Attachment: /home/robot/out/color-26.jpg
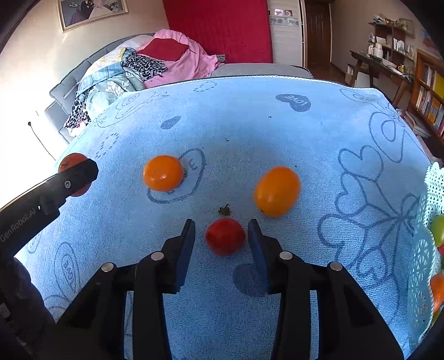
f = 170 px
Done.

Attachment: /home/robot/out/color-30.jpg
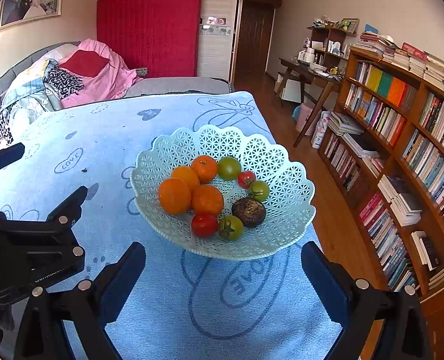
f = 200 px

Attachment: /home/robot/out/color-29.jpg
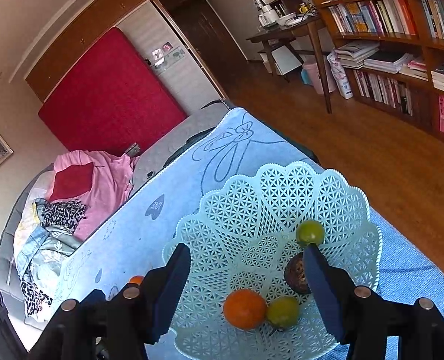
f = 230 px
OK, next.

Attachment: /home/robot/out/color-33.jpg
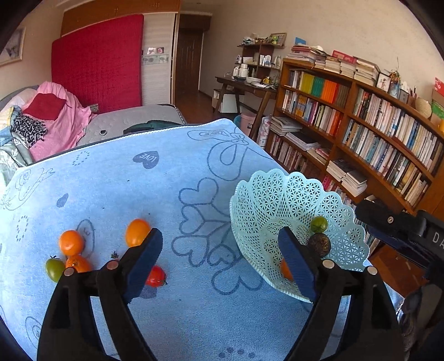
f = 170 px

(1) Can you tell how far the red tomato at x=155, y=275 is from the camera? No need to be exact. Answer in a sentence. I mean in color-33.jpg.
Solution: The camera is separated from the red tomato at x=155, y=275 by 6 inches.
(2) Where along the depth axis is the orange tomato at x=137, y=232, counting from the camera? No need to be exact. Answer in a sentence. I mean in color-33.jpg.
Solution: The orange tomato at x=137, y=232 has a depth from the camera of 7 inches.
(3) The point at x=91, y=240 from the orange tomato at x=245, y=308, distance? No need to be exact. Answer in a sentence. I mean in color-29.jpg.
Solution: The point at x=91, y=240 and the orange tomato at x=245, y=308 are 24 inches apart.
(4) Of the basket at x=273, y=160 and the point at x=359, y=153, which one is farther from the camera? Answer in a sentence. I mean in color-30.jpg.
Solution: Given the point at x=359, y=153 and the basket at x=273, y=160, the farther one from the lens is the point at x=359, y=153.
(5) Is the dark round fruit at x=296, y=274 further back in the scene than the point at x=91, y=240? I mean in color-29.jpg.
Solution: no
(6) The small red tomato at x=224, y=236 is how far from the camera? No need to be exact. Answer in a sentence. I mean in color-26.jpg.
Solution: The depth at the small red tomato at x=224, y=236 is 4 inches.
